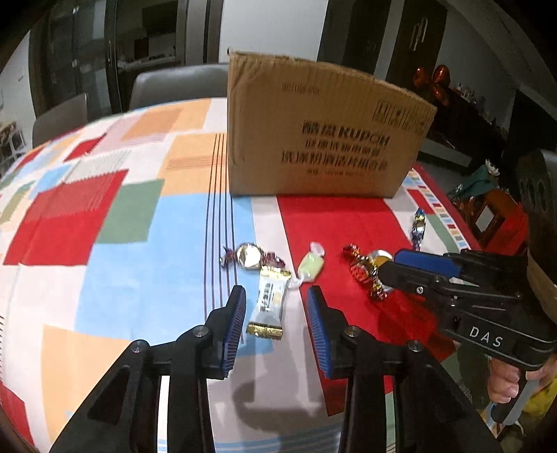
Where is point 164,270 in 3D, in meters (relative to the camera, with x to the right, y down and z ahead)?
(-0.100, 0.030, 0.172)

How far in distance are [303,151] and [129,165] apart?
0.888 feet

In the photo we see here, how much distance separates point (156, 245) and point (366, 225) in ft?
0.761

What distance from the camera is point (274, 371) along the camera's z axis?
13.3 centimetres

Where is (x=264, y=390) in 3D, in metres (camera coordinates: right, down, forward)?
(-0.008, 0.108, 0.123)

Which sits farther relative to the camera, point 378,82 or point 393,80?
point 393,80

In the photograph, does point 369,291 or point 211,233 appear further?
point 211,233

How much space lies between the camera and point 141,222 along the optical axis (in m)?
0.202

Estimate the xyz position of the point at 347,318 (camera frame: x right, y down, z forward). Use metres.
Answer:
(0.061, 0.069, 0.165)

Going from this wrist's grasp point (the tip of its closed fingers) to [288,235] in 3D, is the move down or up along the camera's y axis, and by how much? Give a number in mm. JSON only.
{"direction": "up", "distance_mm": 36}

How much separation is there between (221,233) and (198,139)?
8.69 inches

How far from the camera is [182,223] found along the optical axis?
208mm

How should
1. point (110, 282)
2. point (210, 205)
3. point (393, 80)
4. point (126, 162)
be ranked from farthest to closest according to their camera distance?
point (393, 80), point (126, 162), point (210, 205), point (110, 282)

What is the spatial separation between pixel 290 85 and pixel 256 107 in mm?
35

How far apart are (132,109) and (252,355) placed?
0.744 m

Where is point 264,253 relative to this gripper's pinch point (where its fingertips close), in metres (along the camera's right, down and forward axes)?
(-0.010, -0.021, 0.050)

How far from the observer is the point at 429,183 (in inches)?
13.34

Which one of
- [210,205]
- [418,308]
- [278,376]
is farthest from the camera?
[210,205]

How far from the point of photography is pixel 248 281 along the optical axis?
0.582 feet

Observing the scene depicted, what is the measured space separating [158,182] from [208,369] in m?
0.255

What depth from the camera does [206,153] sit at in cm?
30.0

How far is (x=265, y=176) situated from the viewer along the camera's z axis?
0.220 metres

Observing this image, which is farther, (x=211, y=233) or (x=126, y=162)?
(x=126, y=162)

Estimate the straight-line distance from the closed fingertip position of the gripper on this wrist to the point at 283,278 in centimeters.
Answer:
4.3

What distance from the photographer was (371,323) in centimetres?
16.3

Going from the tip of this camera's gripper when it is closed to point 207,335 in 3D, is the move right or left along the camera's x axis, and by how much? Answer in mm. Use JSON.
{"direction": "left", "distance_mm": 27}

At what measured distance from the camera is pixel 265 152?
19.6cm
